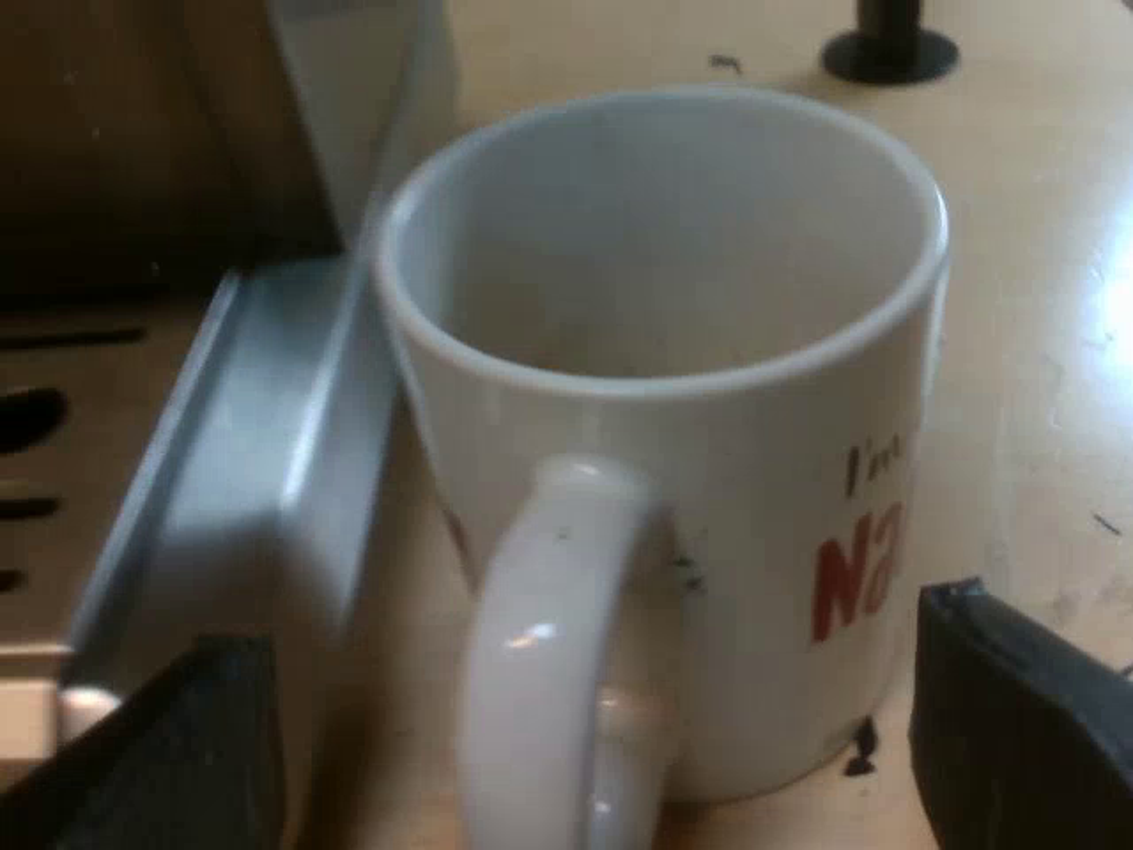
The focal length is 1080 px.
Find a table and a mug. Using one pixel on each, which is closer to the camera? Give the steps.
Table: at (1045, 266), depth ~ 30.8 cm
Mug: at (709, 355), depth ~ 21.2 cm
Depths: 21.2 < 30.8
Closer to the camera: mug
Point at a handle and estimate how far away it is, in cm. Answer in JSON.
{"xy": [549, 673], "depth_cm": 12.1}
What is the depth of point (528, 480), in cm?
14.5
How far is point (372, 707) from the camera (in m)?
0.21
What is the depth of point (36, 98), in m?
0.23
